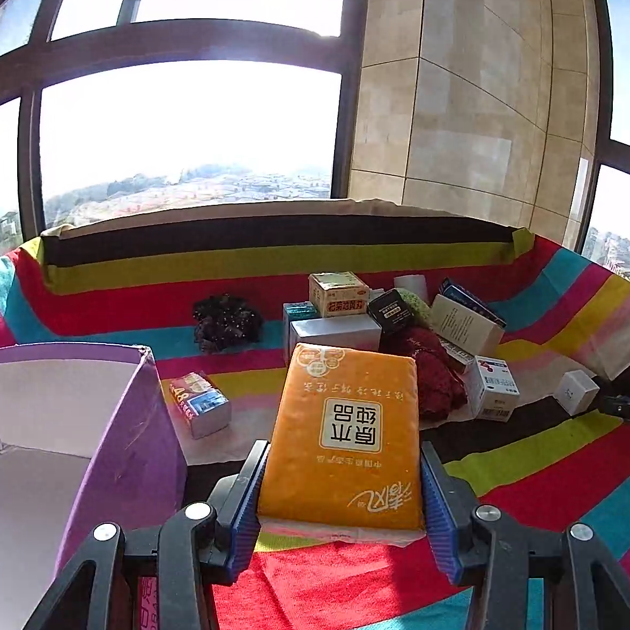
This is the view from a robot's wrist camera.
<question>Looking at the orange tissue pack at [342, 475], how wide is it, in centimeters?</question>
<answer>4.7</answer>
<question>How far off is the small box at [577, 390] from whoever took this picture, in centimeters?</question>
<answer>32.0</answer>
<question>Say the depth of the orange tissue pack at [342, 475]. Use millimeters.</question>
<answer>96</answer>
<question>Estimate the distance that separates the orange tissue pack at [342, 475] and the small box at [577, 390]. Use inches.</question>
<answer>14.0</answer>
